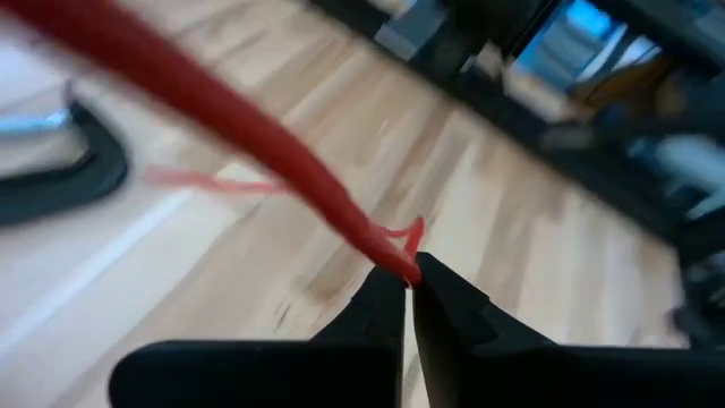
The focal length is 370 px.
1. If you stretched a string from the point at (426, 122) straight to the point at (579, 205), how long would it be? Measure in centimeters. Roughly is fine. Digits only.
20
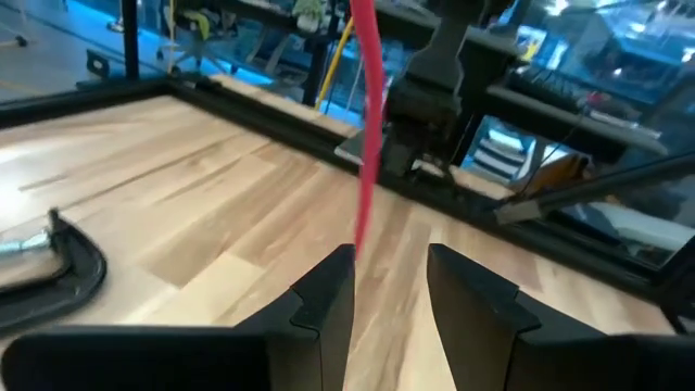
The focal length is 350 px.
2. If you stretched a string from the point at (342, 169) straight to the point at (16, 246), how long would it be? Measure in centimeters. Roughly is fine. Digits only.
33
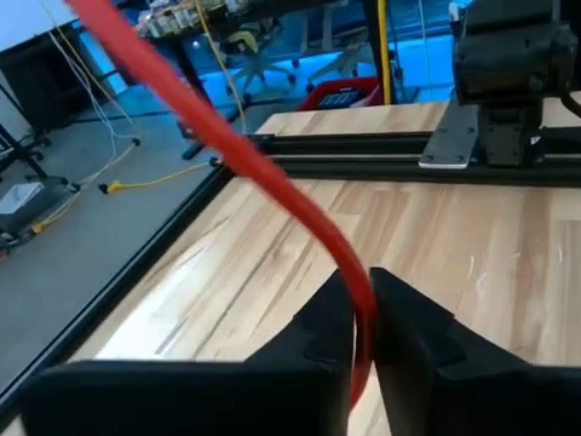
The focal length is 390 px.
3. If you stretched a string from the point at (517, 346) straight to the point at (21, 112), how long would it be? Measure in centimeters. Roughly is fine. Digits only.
473
